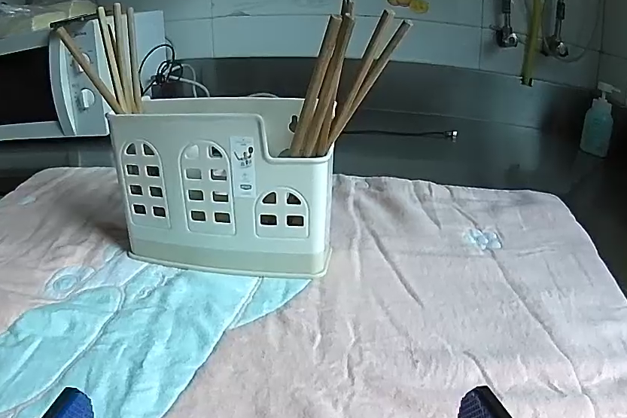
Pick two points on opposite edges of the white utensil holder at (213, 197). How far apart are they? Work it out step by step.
Real span ~ 15.6 cm
Opposite edges: (220, 98), (220, 271)
Span in pixels = 271 - 98 = 173 px
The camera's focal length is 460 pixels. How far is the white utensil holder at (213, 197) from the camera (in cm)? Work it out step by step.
Distance from the camera = focal length * real span / span in pixels = 460 * 15.6 / 173 = 41.5 cm
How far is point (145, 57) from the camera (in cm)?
92.3
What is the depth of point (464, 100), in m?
0.99
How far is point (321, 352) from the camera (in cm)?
31.8
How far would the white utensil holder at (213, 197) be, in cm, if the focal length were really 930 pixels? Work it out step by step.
Distance from the camera = focal length * real span / span in pixels = 930 * 15.6 / 173 = 83.9 cm
